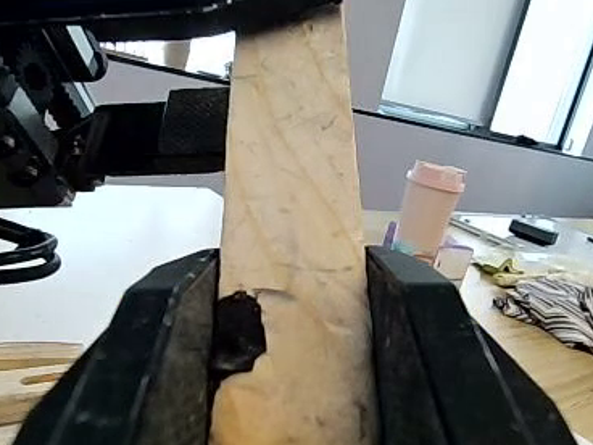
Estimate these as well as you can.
[request] The crossbar at [284, 86] — depth?
A) 4.7 inches
B) 3.3 inches
[reply] A) 4.7 inches
[request] I want to know how far pixel [176, 163] is from the camera.
A) 12.4 inches
B) 6.5 inches
[reply] B) 6.5 inches
[request] How much distance separates the camera from pixel [239, 370]?
A) 3.3 inches
B) 7.0 inches
[reply] A) 3.3 inches
[request] What's the range from the camera to pixel [393, 424]?
A) 2.8 inches
B) 4.8 inches
[reply] A) 2.8 inches
[request] How far back from the lens is pixel [274, 276]?
A) 3.7 inches
B) 2.4 inches
C) 5.8 inches
[reply] A) 3.7 inches
[request] Straight-line distance, pixel [176, 163] to the crossbar at [284, 86]?
A) 1.3 inches
B) 4.2 inches
C) 2.4 inches
[reply] C) 2.4 inches
[request] what is distance of pixel [248, 207] to the camera
A) 8.0 inches
B) 16.0 inches
C) 31.6 inches
D) 4.1 inches
[reply] D) 4.1 inches
